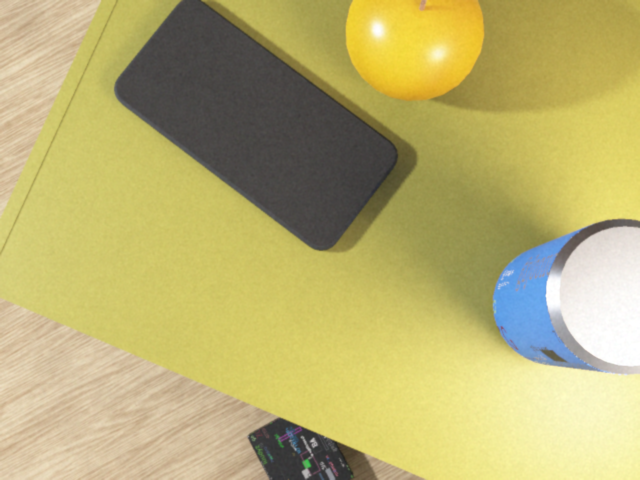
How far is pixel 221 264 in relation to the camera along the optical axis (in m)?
0.489

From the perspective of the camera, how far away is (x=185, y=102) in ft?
1.611

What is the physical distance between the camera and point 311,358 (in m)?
0.484

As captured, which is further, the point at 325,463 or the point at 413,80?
the point at 325,463

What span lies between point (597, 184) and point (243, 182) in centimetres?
19.9

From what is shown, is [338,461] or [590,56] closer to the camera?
[590,56]

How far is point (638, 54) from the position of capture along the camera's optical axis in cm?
50.3

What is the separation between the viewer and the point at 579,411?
48.1cm

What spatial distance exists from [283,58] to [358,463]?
1.653ft

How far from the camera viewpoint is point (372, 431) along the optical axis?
0.480m

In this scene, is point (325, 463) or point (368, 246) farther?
point (325, 463)

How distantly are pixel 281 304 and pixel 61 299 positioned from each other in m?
0.122

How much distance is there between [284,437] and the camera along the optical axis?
0.854 meters

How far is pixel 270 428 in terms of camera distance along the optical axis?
0.855 metres

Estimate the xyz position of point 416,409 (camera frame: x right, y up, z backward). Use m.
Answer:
(0.053, -0.093, -0.481)

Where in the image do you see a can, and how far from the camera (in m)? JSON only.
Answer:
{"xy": [576, 300], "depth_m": 0.366}

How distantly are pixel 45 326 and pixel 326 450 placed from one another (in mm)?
312

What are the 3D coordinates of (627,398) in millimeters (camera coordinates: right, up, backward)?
(169, -87, -482)
